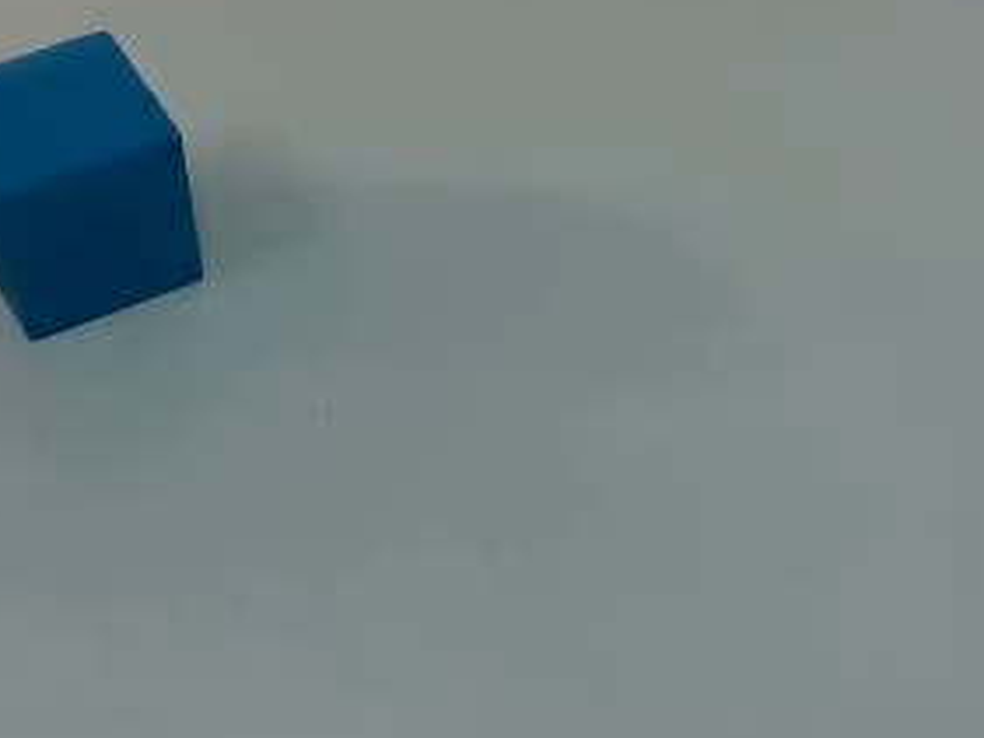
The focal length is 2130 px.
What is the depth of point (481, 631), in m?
0.485
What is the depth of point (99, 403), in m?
0.536
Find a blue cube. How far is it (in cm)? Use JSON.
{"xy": [64, 152], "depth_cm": 51.7}
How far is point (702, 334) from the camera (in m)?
0.548
